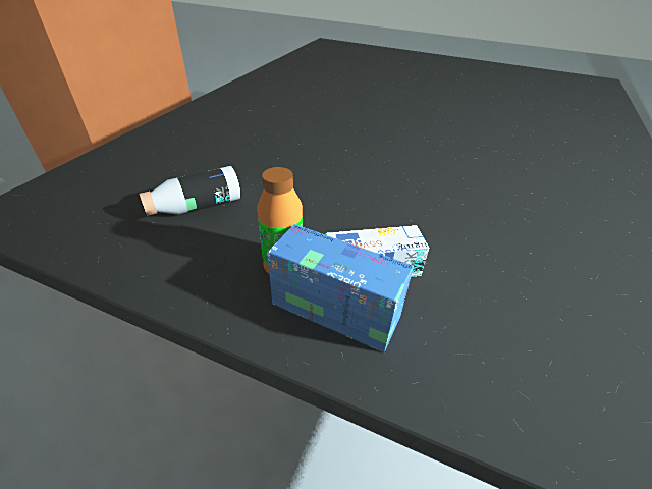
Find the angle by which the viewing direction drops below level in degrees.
41°
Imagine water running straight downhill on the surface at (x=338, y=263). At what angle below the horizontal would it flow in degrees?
0°
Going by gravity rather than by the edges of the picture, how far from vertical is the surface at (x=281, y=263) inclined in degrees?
1°
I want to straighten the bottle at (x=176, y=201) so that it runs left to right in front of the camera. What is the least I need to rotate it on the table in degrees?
29°
